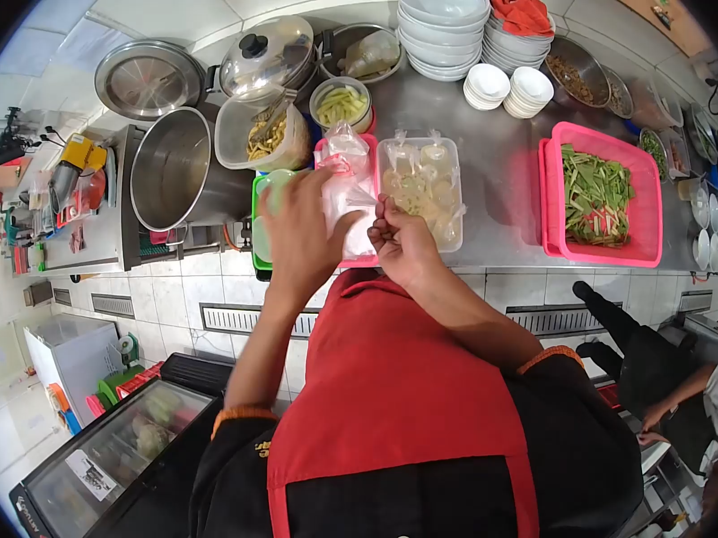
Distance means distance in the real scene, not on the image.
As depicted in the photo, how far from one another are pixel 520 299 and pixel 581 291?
477mm

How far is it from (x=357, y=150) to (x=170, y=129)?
82.8 centimetres

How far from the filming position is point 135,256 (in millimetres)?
844

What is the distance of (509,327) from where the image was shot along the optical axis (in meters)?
0.32

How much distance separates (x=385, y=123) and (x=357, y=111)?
0.321ft

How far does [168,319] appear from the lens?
6.335 ft

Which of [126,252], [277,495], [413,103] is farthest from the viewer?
[126,252]

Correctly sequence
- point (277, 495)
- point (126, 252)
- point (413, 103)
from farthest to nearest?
point (126, 252) → point (413, 103) → point (277, 495)

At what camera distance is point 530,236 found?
57.0cm

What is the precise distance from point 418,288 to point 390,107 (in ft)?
1.61

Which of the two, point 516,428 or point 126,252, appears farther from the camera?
point 126,252

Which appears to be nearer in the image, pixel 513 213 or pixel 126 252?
pixel 513 213

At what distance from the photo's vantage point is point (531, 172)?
0.55 meters

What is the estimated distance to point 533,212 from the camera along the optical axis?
0.56 meters

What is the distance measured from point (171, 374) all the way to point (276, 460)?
2030 millimetres

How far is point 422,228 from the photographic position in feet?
1.08

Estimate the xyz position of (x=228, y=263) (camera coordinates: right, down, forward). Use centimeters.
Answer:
(-87.7, -4.5, 170.9)

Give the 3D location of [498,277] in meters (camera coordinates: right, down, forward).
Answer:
(0.796, 0.041, 1.436)

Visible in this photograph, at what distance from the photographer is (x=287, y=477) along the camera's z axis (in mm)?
165

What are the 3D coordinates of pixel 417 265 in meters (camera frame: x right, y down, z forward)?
(0.068, -0.005, 0.314)

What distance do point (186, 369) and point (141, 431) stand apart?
65.2 centimetres

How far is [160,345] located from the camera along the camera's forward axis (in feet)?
6.69

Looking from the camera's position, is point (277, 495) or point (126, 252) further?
point (126, 252)
